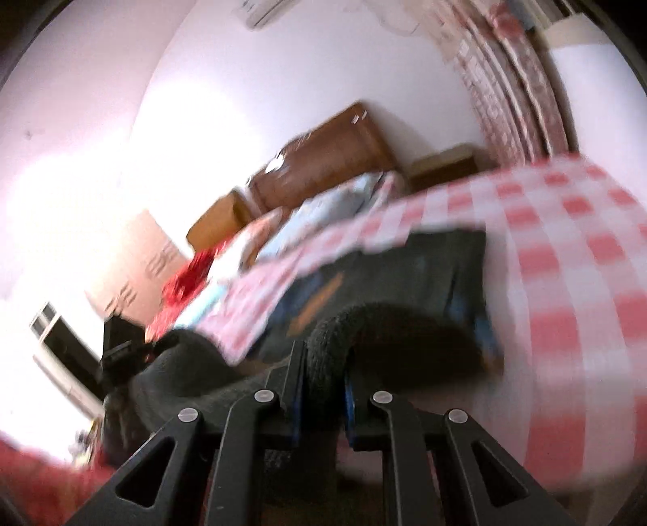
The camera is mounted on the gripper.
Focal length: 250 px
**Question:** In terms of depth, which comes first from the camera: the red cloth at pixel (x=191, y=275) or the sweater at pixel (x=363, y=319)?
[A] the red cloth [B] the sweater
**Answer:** B

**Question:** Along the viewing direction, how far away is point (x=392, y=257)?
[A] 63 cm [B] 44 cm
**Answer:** B

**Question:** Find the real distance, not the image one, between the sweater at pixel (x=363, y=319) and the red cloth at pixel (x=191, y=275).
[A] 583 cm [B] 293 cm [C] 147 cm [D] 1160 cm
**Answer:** B

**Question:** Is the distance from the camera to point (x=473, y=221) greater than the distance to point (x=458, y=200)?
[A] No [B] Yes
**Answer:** A

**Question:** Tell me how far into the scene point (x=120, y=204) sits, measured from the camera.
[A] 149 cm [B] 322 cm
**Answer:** B

